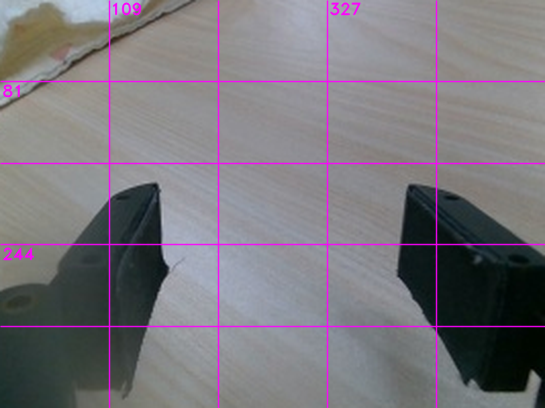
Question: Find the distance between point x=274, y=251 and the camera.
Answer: It's about 0.151 meters away.

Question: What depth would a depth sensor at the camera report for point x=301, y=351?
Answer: That's 0.131 meters.

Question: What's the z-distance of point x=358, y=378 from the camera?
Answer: Depth: 0.126 meters.

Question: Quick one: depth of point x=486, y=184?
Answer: Somewhere near 0.155 meters.

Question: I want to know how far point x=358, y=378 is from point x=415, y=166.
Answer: Around 0.078 meters.

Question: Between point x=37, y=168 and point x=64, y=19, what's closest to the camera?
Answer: Pretty sure it's point x=37, y=168.

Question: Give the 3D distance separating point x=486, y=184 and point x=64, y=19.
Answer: About 0.224 meters.

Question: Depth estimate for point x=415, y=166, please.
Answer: I'd say 0.163 meters.

